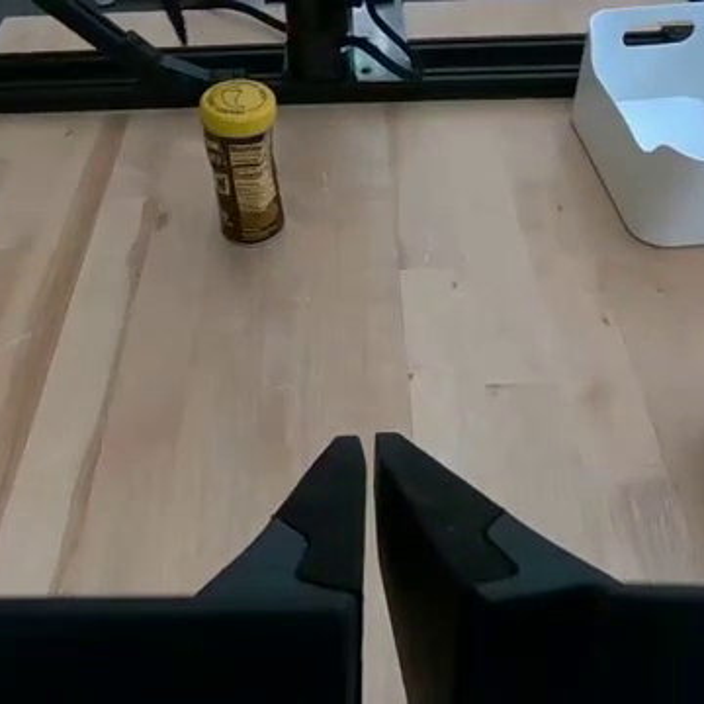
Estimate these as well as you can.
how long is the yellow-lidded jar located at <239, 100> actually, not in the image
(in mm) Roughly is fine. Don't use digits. one hundred eleven millimetres
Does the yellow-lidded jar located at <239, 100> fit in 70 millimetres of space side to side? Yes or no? yes
